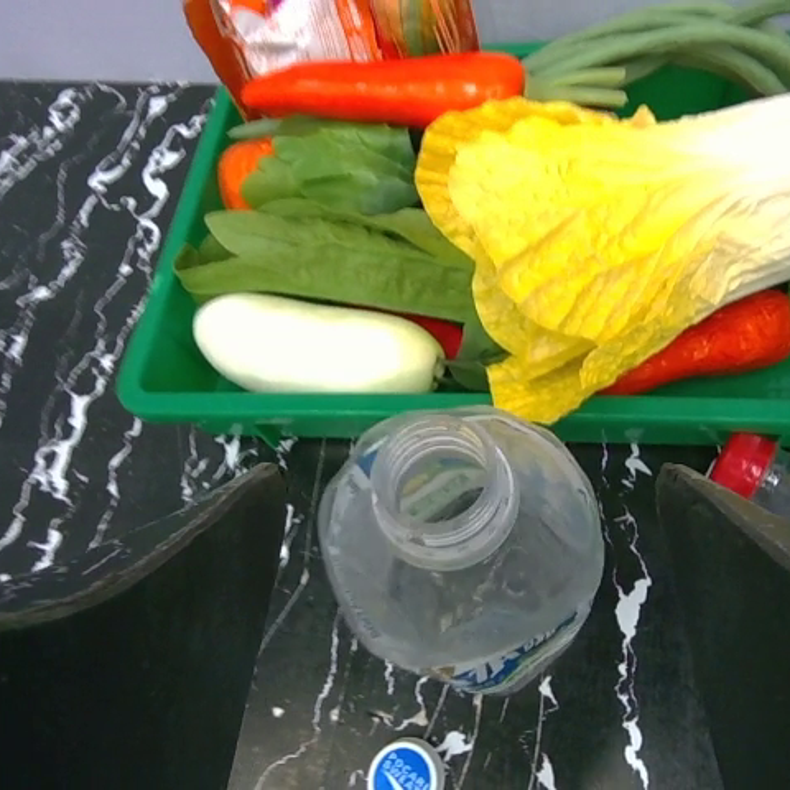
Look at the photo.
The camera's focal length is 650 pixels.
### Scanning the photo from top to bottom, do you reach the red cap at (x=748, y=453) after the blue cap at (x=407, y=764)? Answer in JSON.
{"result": "no"}

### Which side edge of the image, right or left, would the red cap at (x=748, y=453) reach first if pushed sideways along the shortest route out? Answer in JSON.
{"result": "right"}

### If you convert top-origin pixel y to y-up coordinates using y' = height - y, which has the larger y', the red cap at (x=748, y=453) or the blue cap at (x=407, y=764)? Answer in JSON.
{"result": "the red cap"}

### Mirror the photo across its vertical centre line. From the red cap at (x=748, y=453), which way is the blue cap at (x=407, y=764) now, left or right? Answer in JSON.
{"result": "right"}

